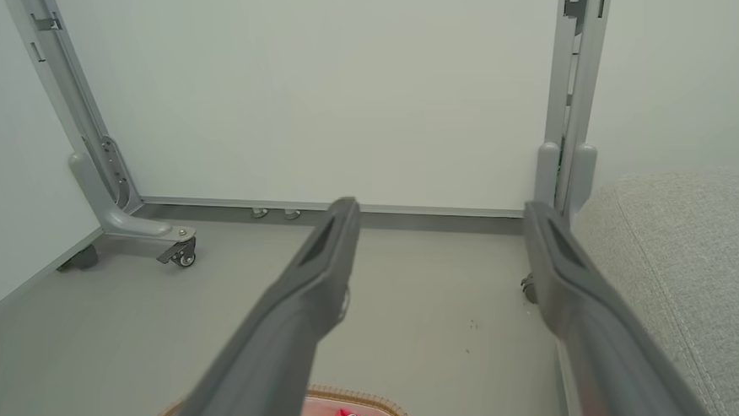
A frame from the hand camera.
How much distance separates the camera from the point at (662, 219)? around 36.3 cm
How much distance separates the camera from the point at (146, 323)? around 83.2 cm
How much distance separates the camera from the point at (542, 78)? around 68.9 cm
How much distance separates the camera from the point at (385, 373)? around 66.7 cm
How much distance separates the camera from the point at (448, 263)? around 85.0 cm
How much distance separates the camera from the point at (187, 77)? around 86.3 cm
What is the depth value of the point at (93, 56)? around 88.9 cm
